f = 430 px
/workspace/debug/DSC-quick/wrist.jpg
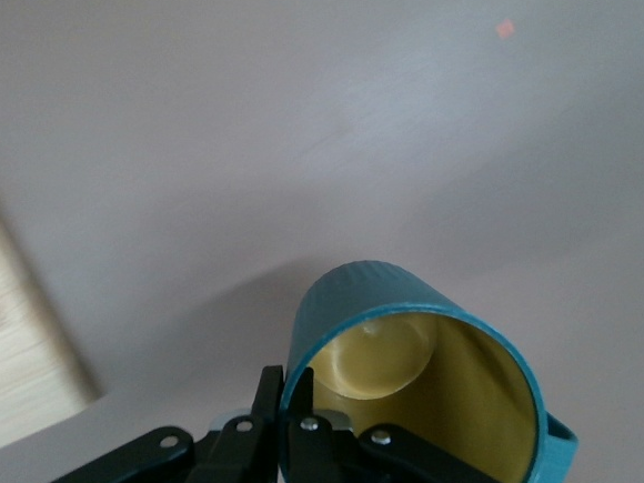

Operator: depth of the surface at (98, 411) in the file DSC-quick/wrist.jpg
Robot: Estimated at 352 millimeters.
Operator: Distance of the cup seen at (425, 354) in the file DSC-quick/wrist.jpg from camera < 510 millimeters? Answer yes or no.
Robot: Yes.
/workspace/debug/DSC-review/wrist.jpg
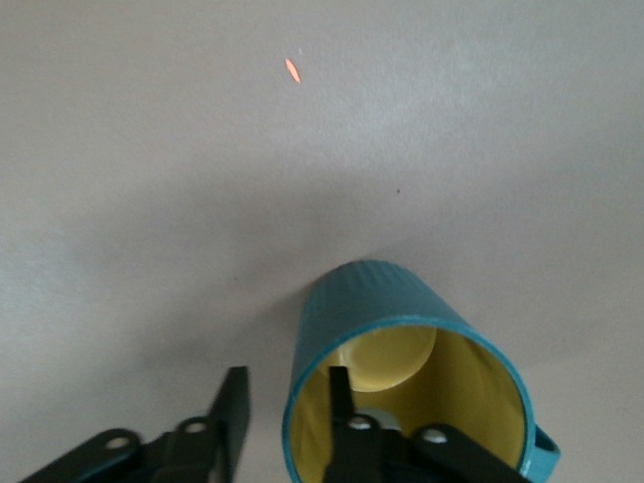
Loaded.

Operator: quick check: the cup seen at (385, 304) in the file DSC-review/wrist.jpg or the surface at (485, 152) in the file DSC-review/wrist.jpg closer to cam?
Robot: The cup seen at (385, 304) in the file DSC-review/wrist.jpg is nearer the lens.
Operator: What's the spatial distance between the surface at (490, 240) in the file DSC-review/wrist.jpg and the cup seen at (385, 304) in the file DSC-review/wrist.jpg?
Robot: About 99 millimeters apart.
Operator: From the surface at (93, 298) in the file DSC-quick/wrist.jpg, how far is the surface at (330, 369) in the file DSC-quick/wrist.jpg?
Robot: About 221 millimeters apart.
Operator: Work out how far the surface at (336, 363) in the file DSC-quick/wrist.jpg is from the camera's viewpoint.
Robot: Its depth is about 215 millimeters.
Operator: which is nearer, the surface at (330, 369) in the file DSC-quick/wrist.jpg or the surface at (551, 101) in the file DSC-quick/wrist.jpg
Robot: The surface at (330, 369) in the file DSC-quick/wrist.jpg, by the look of it.
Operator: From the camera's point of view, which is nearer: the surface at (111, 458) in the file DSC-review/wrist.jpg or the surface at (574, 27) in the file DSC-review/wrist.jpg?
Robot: It's the surface at (111, 458) in the file DSC-review/wrist.jpg.
